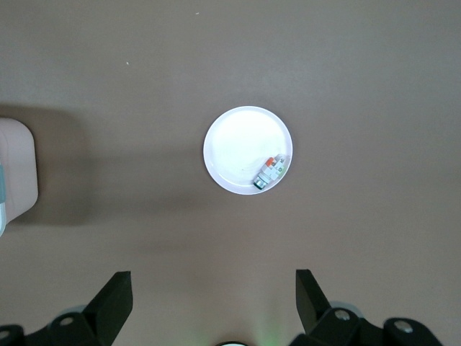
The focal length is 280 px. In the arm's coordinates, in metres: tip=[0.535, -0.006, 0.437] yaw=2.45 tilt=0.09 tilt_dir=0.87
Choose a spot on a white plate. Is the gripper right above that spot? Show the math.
White plate: at (248, 135)
Spot straight below the gripper: (225, 159)
Gap right in the picture ≈ 0.051 m
Gap up in the picture ≈ 0.051 m
Picture right, in the arm's axes = (cos(yaw), sin(yaw)) = (cos(2.45), sin(2.45)) = (-0.770, 0.638)
Picture up, in the arm's axes = (-sin(yaw), cos(yaw)) = (-0.638, -0.770)
Move = gap right · picture right + gap up · picture up = 0.051 · (-0.770, 0.638) + 0.051 · (-0.638, -0.770) = (-0.072, -0.007) m
Goal = tip + move = (0.535, -0.006) + (-0.072, -0.007) = (0.463, -0.013) m
Distance to move = √((-0.072)² + (-0.007)²) = 0.072 m
Lined up (within 0.02 m)? 0.072 ≥ 0.02, so no
